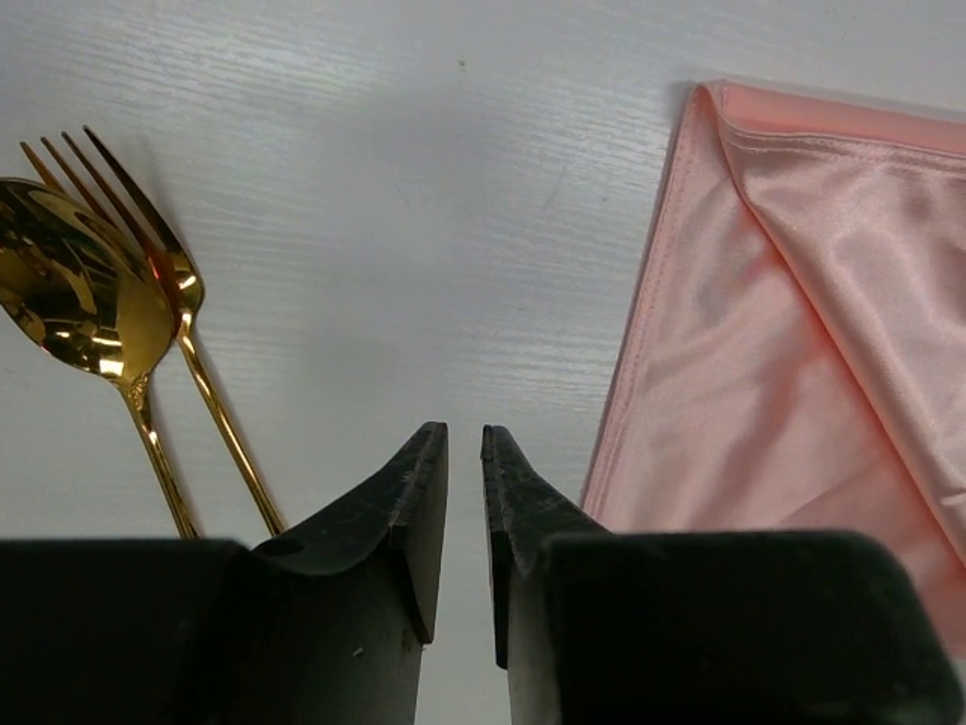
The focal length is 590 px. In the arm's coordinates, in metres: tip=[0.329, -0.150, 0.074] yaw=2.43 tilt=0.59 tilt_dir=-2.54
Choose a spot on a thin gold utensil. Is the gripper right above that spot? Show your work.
Thin gold utensil: at (183, 283)
Going straight down, the gripper lands at: (440, 363)
Offset right in the image ≈ -0.078 m
Offset up in the image ≈ 0.033 m
Image right, in the arm's axes = (cos(yaw), sin(yaw)) = (cos(2.43), sin(2.43)) = (-0.757, 0.653)
Image up, in the arm's axes = (-sin(yaw), cos(yaw)) = (-0.653, -0.757)
Move = offset right · image right + offset up · image up = -0.078 · (-0.757, 0.653) + 0.033 · (-0.653, -0.757) = (0.037, -0.076) m
Target = tip + move = (0.329, -0.150) + (0.037, -0.076) = (0.366, -0.226) m
Length of the move = √(0.037² + (-0.076)²) = 0.085 m
Lined up (within 0.02 m)? 0.085 ≥ 0.02, so no
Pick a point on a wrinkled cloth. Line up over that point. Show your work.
Wrinkled cloth: at (790, 391)
Going straight down, the gripper lands at: (440, 363)
Offset right in the image ≈ 0.139 m
Offset up in the image ≈ -0.020 m
Image right, in the arm's axes = (cos(yaw), sin(yaw)) = (cos(2.43), sin(2.43)) = (-0.757, 0.653)
Image up, in the arm's axes = (-sin(yaw), cos(yaw)) = (-0.653, -0.757)
Move = offset right · image right + offset up · image up = 0.139 · (-0.757, 0.653) + (-0.020) · (-0.653, -0.757) = (-0.092, 0.106) m
Target = tip + move = (0.329, -0.150) + (-0.092, 0.106) = (0.237, -0.044) m
Length of the move = √((-0.092)² + 0.106²) = 0.140 m
Already lined up (within 0.02 m)? 0.140 ≥ 0.02, so no
